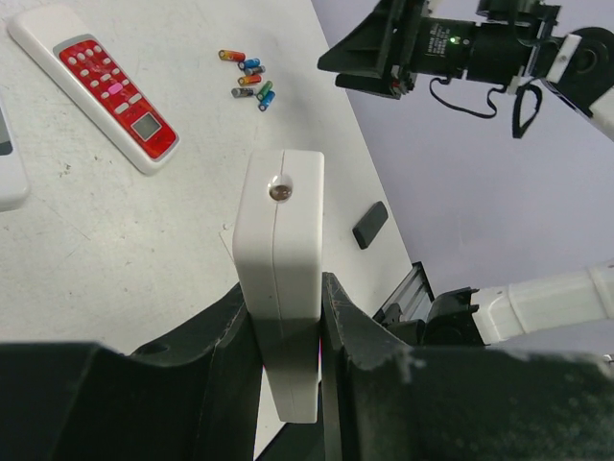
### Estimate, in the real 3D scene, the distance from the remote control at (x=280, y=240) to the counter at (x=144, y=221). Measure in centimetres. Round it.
25 centimetres

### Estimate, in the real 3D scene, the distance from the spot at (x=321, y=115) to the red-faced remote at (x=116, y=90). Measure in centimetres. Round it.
41 centimetres

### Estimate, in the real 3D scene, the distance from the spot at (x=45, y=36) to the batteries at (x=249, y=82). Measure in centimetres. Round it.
25 centimetres

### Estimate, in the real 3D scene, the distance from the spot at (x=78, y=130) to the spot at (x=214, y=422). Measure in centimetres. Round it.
27 centimetres

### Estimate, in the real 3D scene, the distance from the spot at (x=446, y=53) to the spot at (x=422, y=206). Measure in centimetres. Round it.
44 centimetres

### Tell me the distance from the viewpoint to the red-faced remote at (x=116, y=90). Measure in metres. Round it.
0.29 metres

